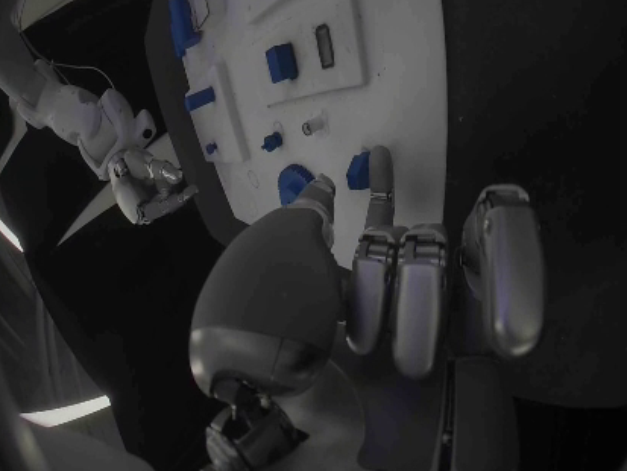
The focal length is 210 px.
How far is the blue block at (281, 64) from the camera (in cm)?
13.0
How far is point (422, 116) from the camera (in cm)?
12.1
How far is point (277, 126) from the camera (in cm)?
20.0
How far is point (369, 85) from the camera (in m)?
0.131
